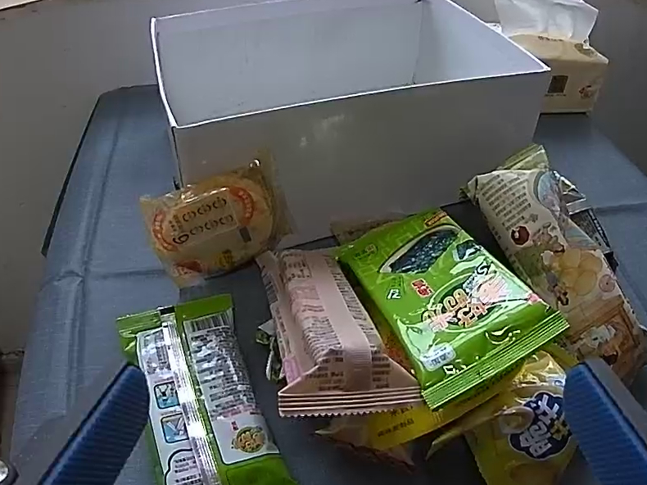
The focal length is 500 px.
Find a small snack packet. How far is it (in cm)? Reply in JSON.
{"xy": [212, 224], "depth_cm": 30.1}
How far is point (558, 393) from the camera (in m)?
0.230
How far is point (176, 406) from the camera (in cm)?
25.6
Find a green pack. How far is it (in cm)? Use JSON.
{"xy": [221, 473], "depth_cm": 23.1}
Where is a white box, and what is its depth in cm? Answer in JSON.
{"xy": [376, 99], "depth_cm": 31.7}
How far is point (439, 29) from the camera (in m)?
0.494
